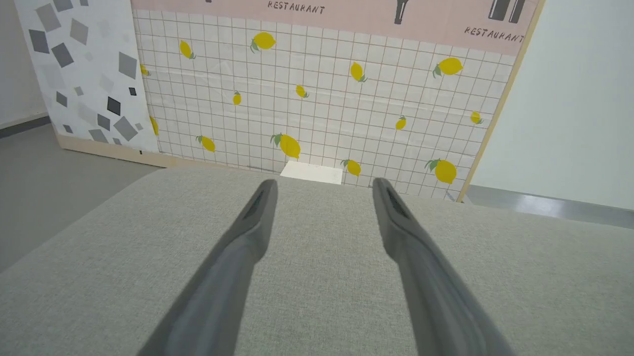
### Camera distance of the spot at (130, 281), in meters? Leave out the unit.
0.227

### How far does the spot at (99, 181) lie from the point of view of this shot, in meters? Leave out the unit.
0.928

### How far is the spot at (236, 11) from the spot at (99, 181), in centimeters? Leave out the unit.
83.3

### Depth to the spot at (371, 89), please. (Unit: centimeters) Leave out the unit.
78.0

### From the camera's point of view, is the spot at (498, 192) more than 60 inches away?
no

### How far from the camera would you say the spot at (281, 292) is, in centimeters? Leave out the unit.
23.1

